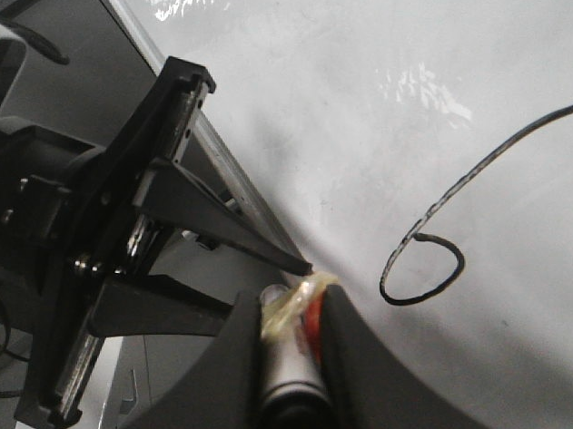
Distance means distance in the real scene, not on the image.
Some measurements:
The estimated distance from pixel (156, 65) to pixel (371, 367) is 42 cm.
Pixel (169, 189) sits 18 cm from the camera.
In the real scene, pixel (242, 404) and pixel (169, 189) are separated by 12 cm, point to point.
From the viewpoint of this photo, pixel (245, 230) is 17 cm away.
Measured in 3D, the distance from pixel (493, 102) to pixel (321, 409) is 15 cm.
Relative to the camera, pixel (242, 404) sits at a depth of 7 cm.
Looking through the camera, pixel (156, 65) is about 43 cm away.
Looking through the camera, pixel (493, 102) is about 18 cm away.
